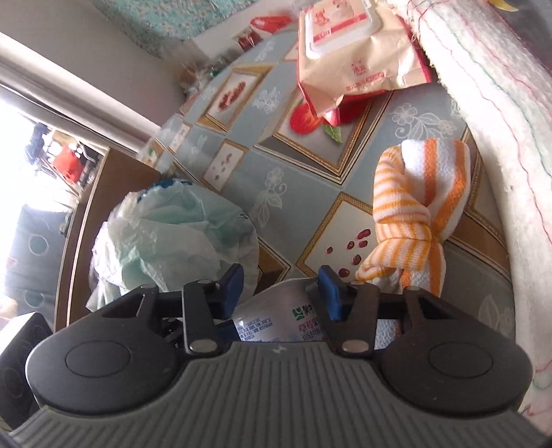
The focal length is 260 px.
camera-nearest of pixel (297,276) and pixel (91,60) - pixel (297,276)
measured distance pixel (91,60) to pixel (384,23) - 70.4 inches
pixel (208,128) depth (from camera) - 15.9 inches
pixel (329,166) observed depth - 8.6 inches
range to pixel (384,23) - 6.5 inches
pixel (209,268) distance to camera - 7.9 inches
range to pixel (357,130) - 8.3 inches
estimated 3D distance, pixel (329,166) to pixel (357,130) - 1.6 inches
